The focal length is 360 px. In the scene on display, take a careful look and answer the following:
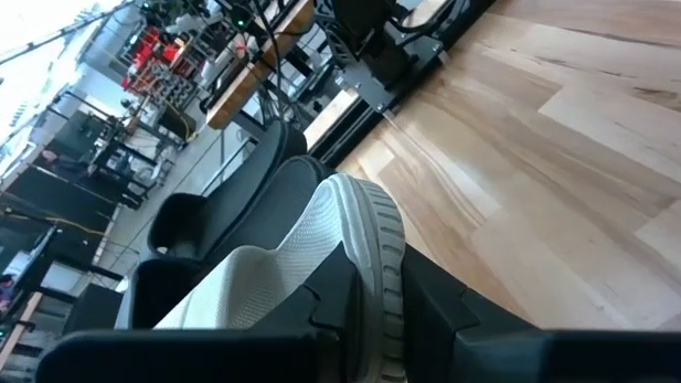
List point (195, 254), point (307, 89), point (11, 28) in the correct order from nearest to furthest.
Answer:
point (195, 254) < point (307, 89) < point (11, 28)

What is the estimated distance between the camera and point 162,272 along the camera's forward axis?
0.260m

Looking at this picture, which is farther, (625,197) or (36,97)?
(36,97)

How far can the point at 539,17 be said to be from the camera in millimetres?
415

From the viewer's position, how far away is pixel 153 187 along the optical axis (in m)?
4.969

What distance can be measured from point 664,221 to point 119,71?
5.579 meters

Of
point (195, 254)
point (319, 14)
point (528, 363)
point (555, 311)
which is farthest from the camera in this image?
point (319, 14)

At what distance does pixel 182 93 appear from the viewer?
492.5 cm

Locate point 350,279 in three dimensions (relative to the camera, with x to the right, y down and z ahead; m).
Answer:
(0.002, 0.019, 0.078)

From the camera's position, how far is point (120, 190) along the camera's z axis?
4701 millimetres

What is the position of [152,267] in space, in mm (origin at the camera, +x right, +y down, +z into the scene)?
(-136, 55, 259)

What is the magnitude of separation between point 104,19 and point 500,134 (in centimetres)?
555.2

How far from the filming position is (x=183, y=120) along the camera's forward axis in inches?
196.38

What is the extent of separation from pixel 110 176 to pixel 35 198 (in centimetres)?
81.3

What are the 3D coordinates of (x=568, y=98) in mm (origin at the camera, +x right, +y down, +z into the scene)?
(215, -87, 331)

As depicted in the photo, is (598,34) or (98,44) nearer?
(598,34)

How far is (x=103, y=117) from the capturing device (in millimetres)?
4592

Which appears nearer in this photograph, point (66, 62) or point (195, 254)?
point (195, 254)

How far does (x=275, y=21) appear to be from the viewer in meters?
1.490

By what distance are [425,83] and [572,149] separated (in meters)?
0.253

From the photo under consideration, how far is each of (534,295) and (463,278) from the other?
0.205 ft

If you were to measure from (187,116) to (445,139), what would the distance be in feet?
17.032

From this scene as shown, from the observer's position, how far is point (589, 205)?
0.883ft
